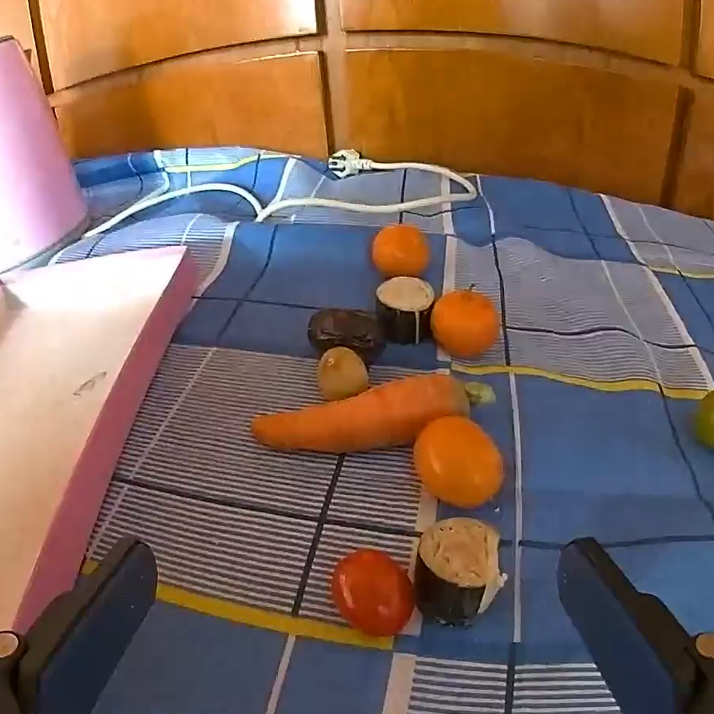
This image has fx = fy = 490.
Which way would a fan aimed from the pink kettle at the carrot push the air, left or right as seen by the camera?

Right.

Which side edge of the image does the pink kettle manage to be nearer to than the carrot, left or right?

Left.

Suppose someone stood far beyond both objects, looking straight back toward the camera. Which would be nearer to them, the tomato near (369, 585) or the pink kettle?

The pink kettle.

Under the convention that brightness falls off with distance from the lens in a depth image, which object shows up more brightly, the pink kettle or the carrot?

The carrot.

